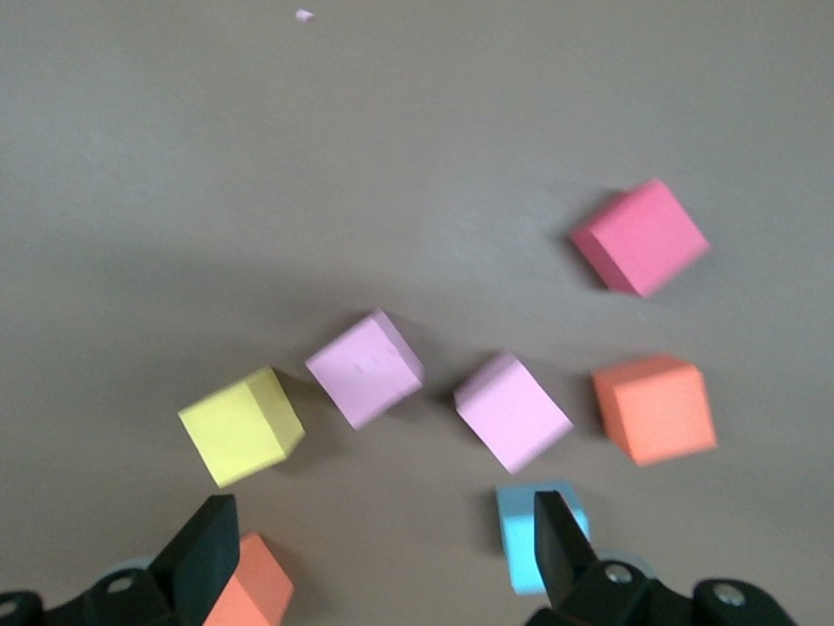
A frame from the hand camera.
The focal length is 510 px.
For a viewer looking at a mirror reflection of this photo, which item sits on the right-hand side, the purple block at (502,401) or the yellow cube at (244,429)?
the yellow cube
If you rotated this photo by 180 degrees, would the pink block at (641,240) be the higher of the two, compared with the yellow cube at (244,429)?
no
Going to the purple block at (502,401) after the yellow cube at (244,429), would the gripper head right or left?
right
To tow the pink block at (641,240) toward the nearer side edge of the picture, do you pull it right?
yes
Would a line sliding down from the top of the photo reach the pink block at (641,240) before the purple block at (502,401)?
yes
